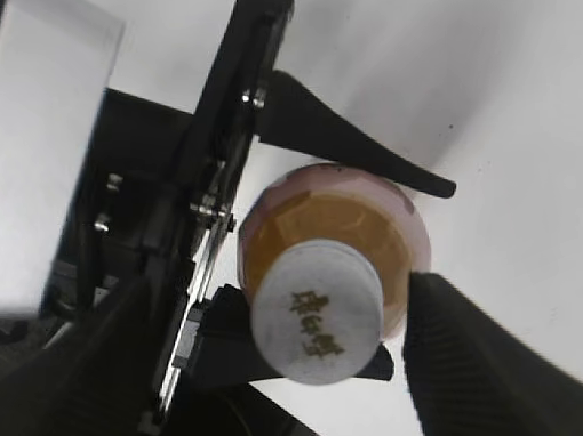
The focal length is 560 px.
Between the cap at <314, 311> and the spot at pixel <89, 29>, the distance is 0.076 m.
The real-world distance between the spot at pixel <392, 51> and the spot at pixel <111, 210> is approximately 0.212 m.
The photo places the spot at pixel <473, 430> at a depth of 0.087 m.
In this image, the depth of the spot at pixel <392, 51> is roughly 0.318 m.
The distance separating the spot at pixel <473, 298> and the spot at pixel <124, 208> is roughly 0.236 m.
From where the picture was taken, the cap at <314, 311> is about 0.124 m away.
The distance from the camera to the spot at pixel <473, 298> comes out to 0.333 m.
